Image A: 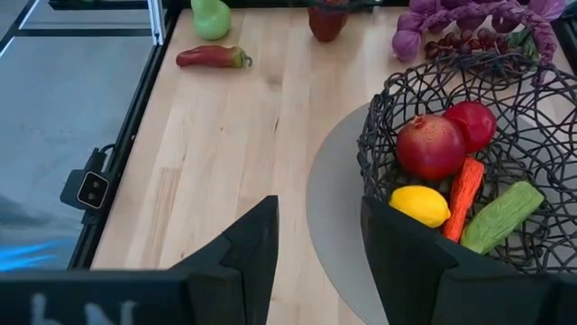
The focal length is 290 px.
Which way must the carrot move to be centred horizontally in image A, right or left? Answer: left
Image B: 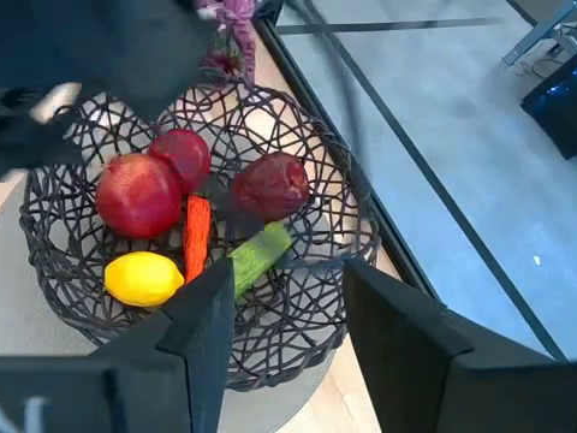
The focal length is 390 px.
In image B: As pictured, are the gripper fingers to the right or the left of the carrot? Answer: right
